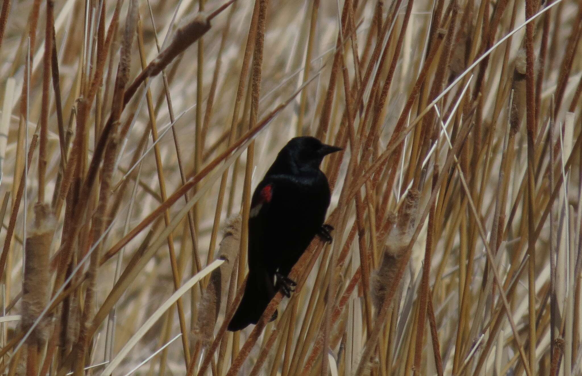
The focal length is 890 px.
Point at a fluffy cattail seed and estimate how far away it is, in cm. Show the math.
Position in the image: (38, 273)
Opposite edges: (33, 344), (42, 204)
Size in the image = sqrt((42 - 33)^2 + (344 - 204)^2) = 140 px
Actual size: about 11.6 cm
Distance from the camera = focal length * actual size / size in the image = 890 * 11.6 / 140 = 73.7 cm
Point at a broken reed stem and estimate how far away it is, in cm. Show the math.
Position in the image: (163, 197)
Opposite edges: (137, 20), (187, 366)
Size in the image = sqrt((187 - 137)^2 + (366 - 20)^2) = 350 px
Actual size: about 37.6 cm
Distance from the camera = focal length * actual size / size in the image = 890 * 37.6 / 350 = 95.6 cm
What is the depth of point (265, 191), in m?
1.157
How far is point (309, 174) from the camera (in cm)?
114.9
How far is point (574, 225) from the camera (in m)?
0.977
